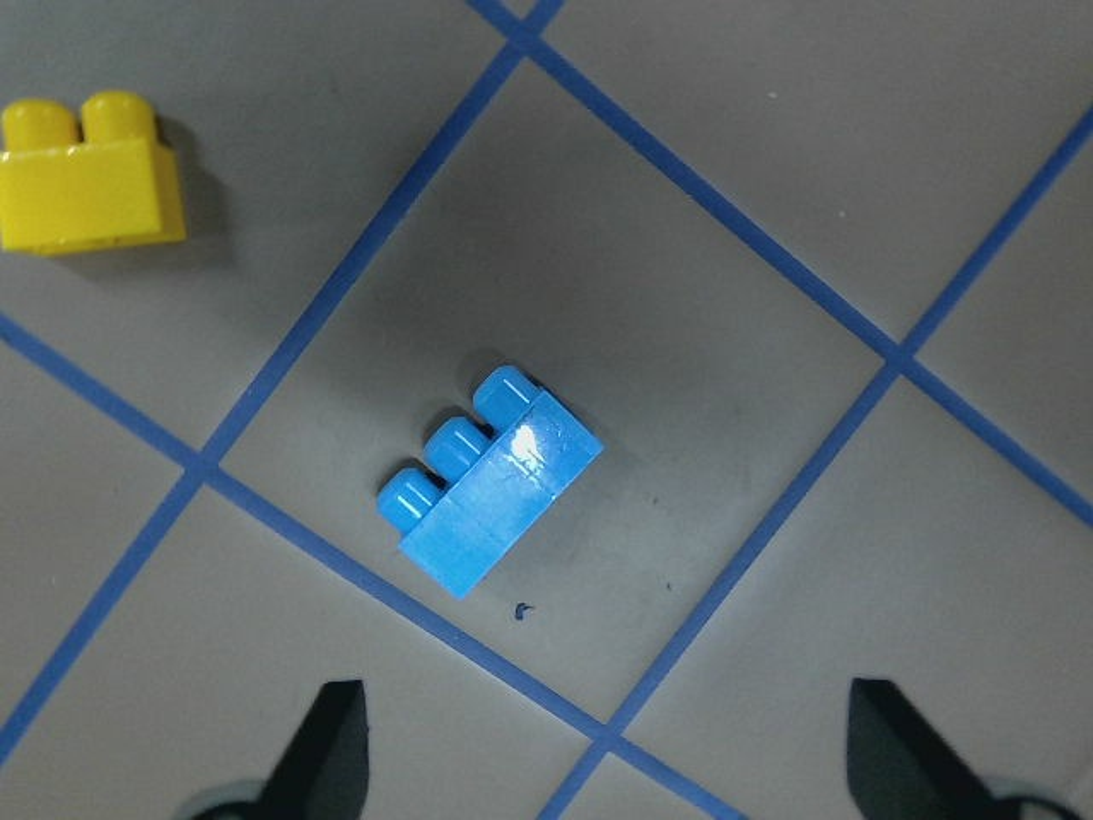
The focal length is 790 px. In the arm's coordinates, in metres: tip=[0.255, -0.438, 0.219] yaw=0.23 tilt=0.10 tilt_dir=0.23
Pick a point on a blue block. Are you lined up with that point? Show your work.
Blue block: pixel (465, 516)
Going straight down, the gripper lands at: (538, 494)
Gap right in the picture: about -0.033 m
Gap up in the picture: about -0.009 m
Picture right, in the arm's axes = (cos(yaw), sin(yaw)) = (cos(0.23), sin(0.23)) = (0.974, 0.228)
Picture up, in the arm's axes = (-sin(yaw), cos(yaw)) = (-0.228, 0.974)
Move = gap right * picture right + gap up * picture up = -0.033 * (0.974, 0.228) + (-0.009) * (-0.228, 0.974) = (-0.030, -0.016) m
New position = tip + move = (0.255, -0.438) + (-0.030, -0.016) = (0.225, -0.454) m
Distance to move = sqrt((-0.030)^2 + (-0.016)^2) = 0.034 m
Lined up (within 0.02 m)? 0.034 >= 0.02, so no
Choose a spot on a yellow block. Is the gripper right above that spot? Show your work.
Yellow block: pixel (99, 192)
Going straight down, the gripper lands at: (538, 494)
Gap right in the picture: about -0.172 m
Gap up in the picture: about 0.132 m
Picture right, in the arm's axes = (cos(yaw), sin(yaw)) = (cos(0.23), sin(0.23)) = (0.974, 0.228)
Picture up, in the arm's axes = (-sin(yaw), cos(yaw)) = (-0.228, 0.974)
Move = gap right * picture right + gap up * picture up = -0.172 * (0.974, 0.228) + 0.132 * (-0.228, 0.974) = (-0.198, 0.089) m
New position = tip + move = (0.255, -0.438) + (-0.198, 0.089) = (0.057, -0.349) m
Distance to move = sqrt((-0.198)^2 + 0.089^2) = 0.217 m
Lined up (within 0.02 m)? 0.217 >= 0.02, so no
